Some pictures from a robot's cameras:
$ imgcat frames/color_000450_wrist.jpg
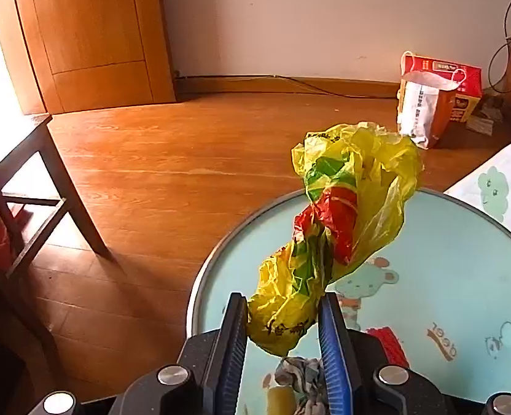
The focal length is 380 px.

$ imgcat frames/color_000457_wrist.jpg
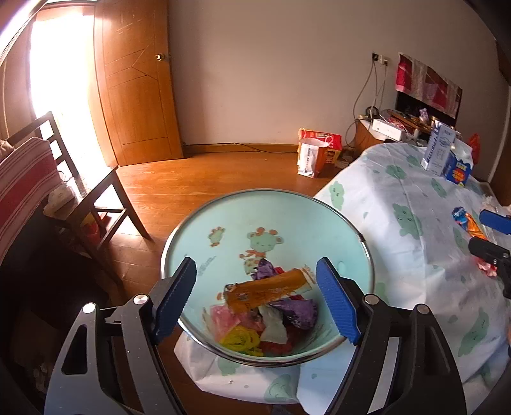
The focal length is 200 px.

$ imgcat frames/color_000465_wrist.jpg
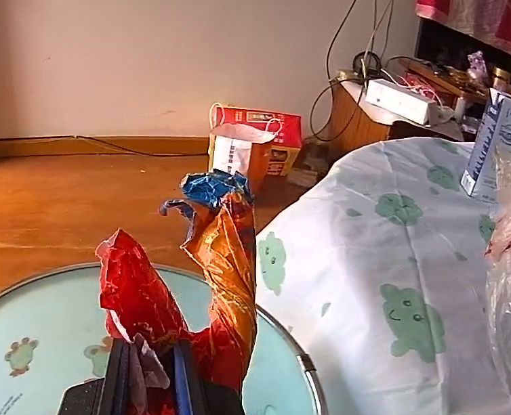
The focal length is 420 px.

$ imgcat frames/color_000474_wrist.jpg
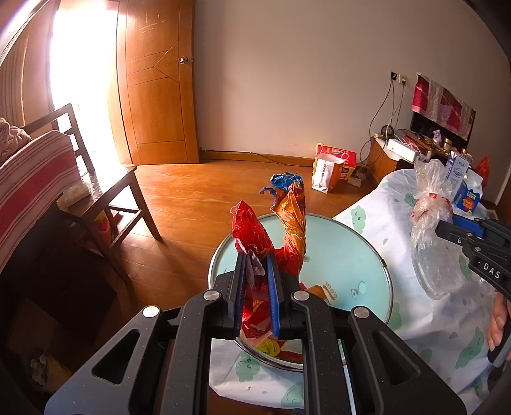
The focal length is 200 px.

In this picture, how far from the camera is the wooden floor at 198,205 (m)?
Roughly 1.30 metres.
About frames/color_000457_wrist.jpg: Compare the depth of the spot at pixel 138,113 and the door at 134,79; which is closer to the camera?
Going with the door at 134,79.
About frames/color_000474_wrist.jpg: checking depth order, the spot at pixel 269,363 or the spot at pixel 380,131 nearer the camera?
The spot at pixel 269,363 is closer to the camera.
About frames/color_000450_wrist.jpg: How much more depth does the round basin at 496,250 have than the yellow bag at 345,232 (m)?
Just about 0.10 metres.
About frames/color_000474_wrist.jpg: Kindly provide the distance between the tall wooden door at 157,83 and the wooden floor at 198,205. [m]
1.14 metres or so.
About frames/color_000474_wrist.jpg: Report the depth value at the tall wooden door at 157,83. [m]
Somewhere near 1.28 metres.
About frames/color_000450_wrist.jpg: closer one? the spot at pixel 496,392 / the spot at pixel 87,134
The spot at pixel 496,392 is closer.
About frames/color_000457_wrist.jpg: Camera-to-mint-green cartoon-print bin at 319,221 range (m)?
Its depth is about 0.26 metres.
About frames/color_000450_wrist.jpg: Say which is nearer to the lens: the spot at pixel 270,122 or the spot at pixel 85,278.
The spot at pixel 85,278 is nearer the lens.
